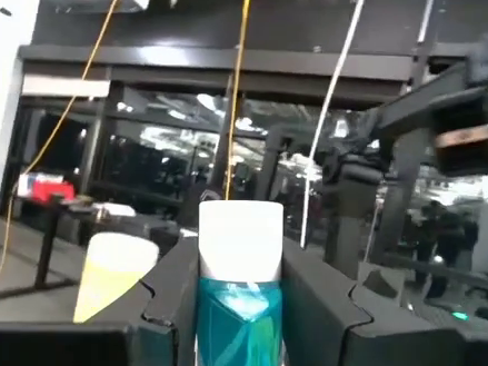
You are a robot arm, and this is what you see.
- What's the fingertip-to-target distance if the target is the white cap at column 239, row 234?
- 1.8cm
